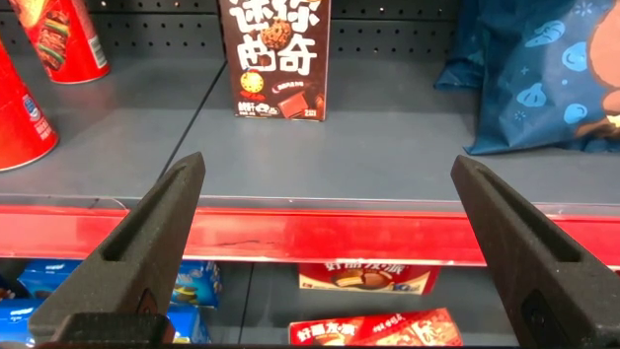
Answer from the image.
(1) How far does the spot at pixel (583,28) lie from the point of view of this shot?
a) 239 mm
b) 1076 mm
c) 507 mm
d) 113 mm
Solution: a
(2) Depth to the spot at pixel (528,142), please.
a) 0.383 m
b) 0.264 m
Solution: b
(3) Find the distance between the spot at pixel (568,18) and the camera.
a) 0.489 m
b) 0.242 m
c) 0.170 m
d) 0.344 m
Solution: b
